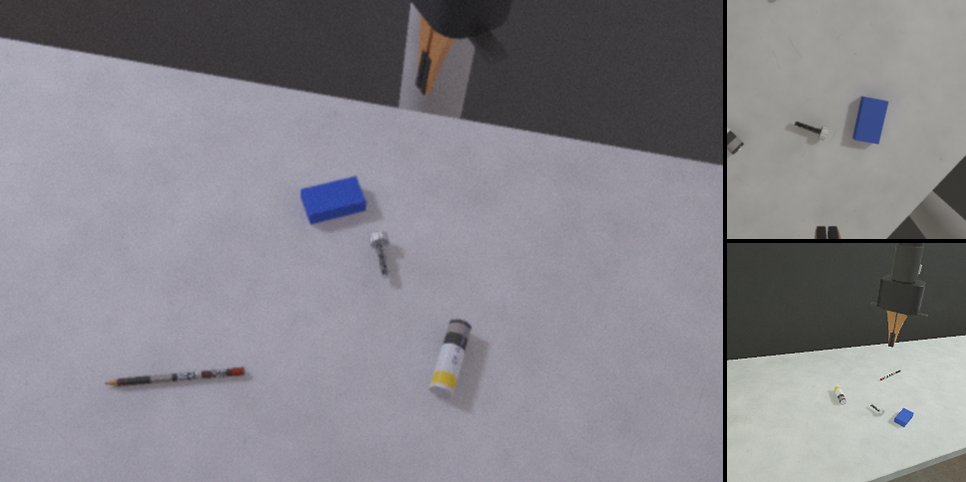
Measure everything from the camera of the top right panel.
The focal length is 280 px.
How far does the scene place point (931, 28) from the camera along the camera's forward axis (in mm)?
394

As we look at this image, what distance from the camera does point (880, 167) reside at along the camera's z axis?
1.355 feet

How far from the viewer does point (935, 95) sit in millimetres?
409

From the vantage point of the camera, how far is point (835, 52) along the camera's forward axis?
38.0 cm

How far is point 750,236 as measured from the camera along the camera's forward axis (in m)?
0.40

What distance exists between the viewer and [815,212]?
41.0cm

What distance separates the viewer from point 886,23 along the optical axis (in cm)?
38.5

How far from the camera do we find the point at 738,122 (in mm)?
375
